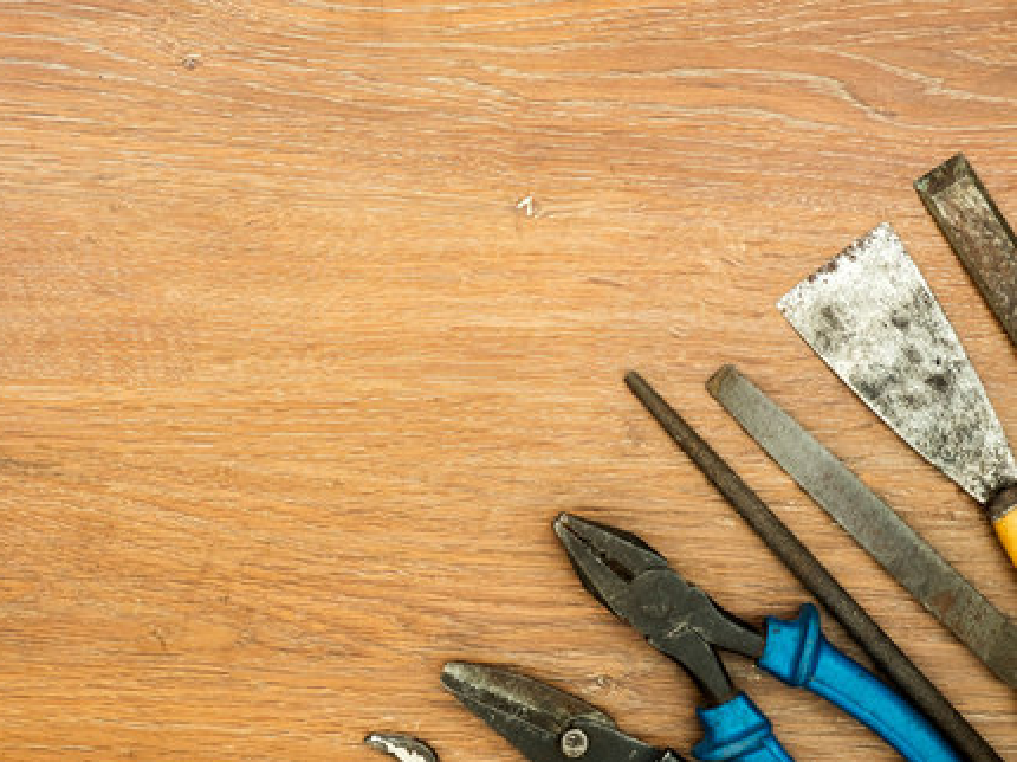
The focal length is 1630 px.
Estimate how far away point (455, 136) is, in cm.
51.7
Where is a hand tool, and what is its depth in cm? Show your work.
Location: (871, 524)
Edges: (717, 372), (1015, 663)
Size in the image = sqrt((1015 - 717)^2 + (663 - 372)^2) = 417 px
True size ≈ 13.0 cm
Depth = focal length * true size / size in the image = 1630 * 13.0 / 417 = 50.8 cm
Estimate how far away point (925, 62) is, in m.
0.513
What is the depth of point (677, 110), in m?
0.515
